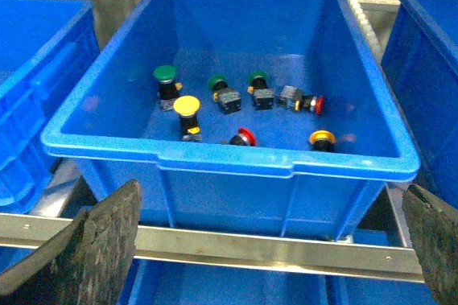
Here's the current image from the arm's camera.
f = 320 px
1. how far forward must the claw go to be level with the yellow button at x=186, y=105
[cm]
39.1cm
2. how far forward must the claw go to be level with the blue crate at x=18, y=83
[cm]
27.0cm
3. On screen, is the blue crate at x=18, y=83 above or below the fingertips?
above
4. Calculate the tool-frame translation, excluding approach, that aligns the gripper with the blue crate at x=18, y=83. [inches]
10.6in to the left / 3.0in down
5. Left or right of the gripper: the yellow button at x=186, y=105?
left
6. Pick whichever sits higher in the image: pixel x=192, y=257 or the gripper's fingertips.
the gripper's fingertips
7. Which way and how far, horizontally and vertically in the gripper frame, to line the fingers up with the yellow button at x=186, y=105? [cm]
9.7cm to the left / 16.9cm down
